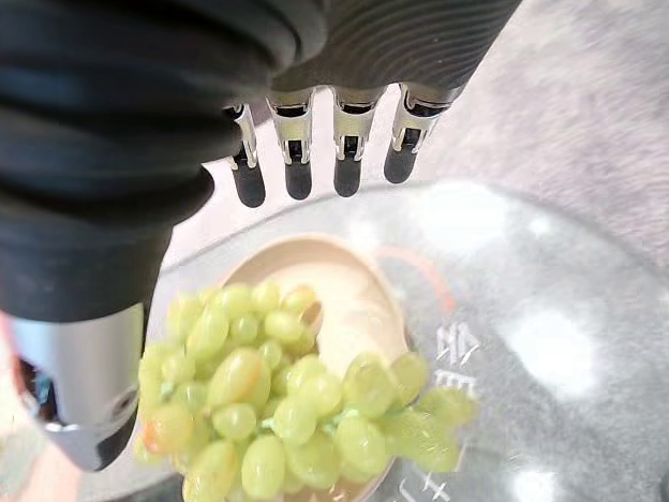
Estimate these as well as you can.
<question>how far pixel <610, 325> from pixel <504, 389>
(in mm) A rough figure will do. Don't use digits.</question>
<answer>Eighty-one millimetres.</answer>
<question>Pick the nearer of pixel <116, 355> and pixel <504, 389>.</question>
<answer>Pixel <116, 355>.</answer>
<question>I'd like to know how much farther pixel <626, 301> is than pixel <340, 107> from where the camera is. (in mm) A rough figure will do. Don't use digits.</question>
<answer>One hundred one millimetres.</answer>
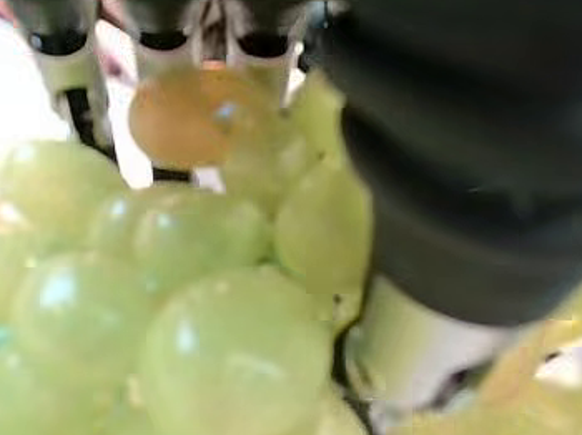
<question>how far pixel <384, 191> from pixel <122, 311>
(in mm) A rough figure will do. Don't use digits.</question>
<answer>Forty-six millimetres.</answer>
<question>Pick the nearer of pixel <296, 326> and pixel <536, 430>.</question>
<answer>Pixel <296, 326>.</answer>
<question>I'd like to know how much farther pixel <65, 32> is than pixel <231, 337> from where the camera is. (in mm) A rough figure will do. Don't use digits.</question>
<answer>Thirty-three millimetres.</answer>
